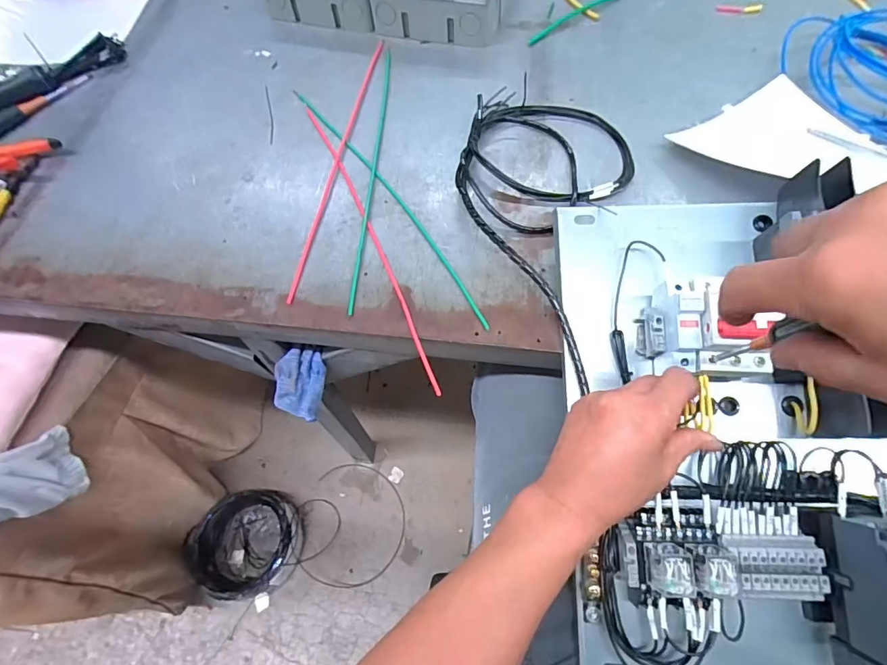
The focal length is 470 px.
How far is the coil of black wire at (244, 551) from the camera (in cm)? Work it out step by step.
Endpoints: (183, 544), (303, 544)
Actual size ≈ 23.5 cm
Apparent size = 303 − 183 = 120 px
Depth = focal length × actual size / apparent size = 470 × 23.5 / 120 = 92.0 cm
